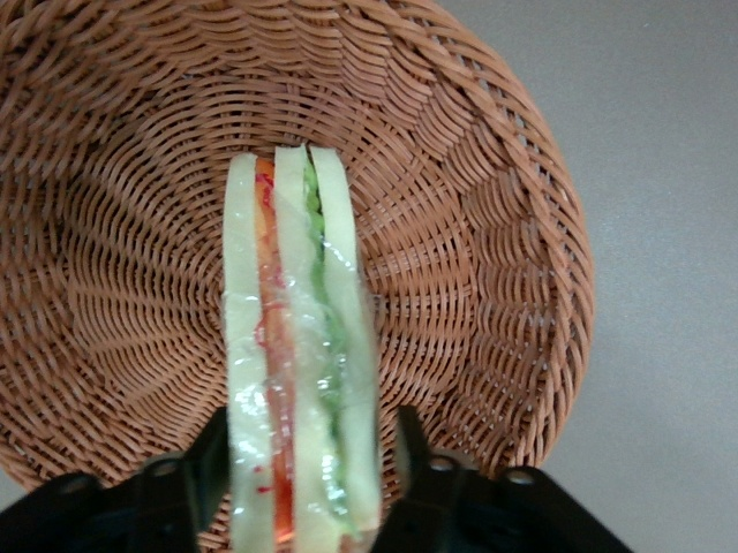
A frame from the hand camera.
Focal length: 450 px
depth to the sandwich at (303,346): 13.9cm
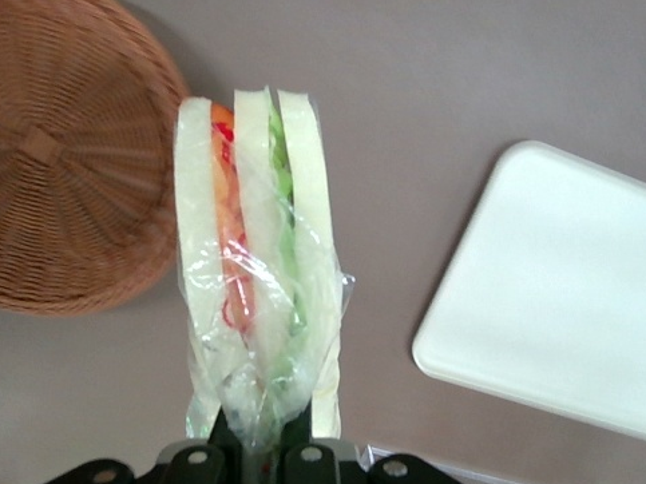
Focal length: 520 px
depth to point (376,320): 54.9cm
